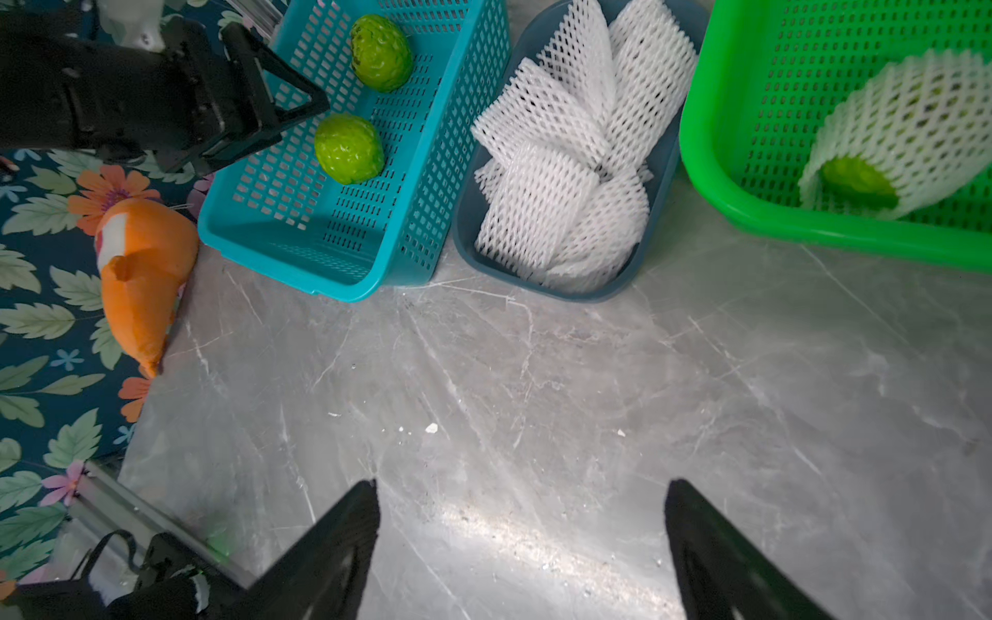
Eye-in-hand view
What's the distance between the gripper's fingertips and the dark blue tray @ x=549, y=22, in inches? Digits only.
14.1
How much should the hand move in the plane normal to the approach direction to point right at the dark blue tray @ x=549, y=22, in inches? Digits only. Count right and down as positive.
(1.2, -6.2)
